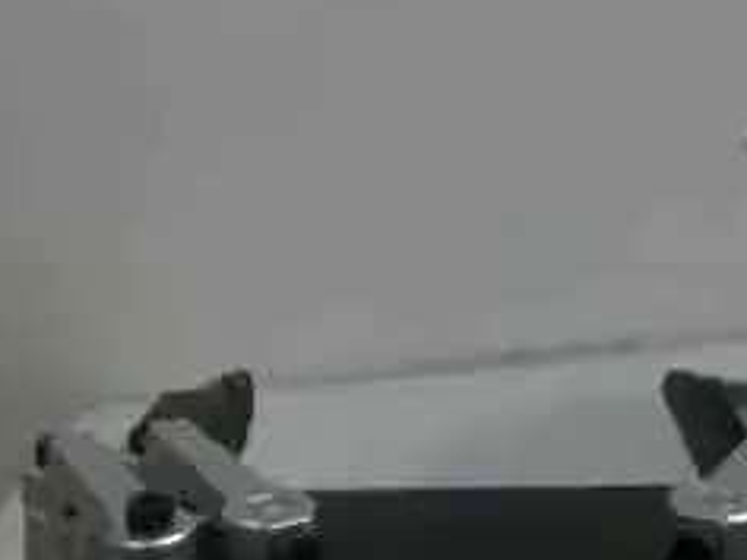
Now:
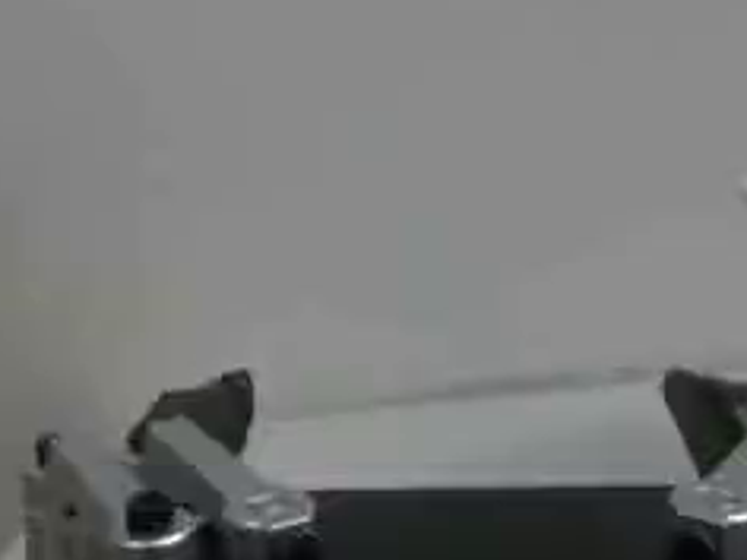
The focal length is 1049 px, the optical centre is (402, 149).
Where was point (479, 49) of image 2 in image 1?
[472, 15]
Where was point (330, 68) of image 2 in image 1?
[321, 34]
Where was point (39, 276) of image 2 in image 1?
[25, 248]
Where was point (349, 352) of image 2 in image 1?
[341, 325]
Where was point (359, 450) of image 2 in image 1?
[350, 423]
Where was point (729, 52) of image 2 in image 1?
[727, 18]
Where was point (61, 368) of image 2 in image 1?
[48, 342]
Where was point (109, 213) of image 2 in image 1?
[96, 183]
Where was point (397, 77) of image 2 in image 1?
[389, 44]
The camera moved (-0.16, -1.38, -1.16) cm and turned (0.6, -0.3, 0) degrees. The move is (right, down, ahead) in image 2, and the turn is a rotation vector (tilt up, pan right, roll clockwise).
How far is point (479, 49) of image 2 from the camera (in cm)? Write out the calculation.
Same point in image 1: (472, 15)
Lens distortion: small
Without the rotation = (472, 15) rotated by (-0.6, 0.3, 0) degrees = (477, 26)
Disparity in y = 26 - 49 = -23 px
Pixels from centre = 26 - 149 = -123 px
Depth = (focal length × move down - pixels from centre × move ahead) / disparity = (1049 × (-1.38) - (-123) × (-1.16)) / (-23) = (-1447.62 - 142.68) / (-23) = -1590.3 / (-23) = 69.1 cm
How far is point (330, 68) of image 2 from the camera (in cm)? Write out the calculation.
Same point in image 1: (321, 34)
Lens distortion: small
Without the rotation = (321, 34) rotated by (-0.6, 0.3, 0) degrees = (327, 45)
Disparity in y = 45 - 68 = -23 px
Pixels from centre = 45 - 149 = -104 px
Depth = (focal length × move down - pixels from centre × move ahead) / disparity = (1049 × (-1.38) - (-104) × (-1.16)) / (-23) = (-1447.62 - 120.64) / (-23) = -1568.26 / (-23) = 68.2 cm
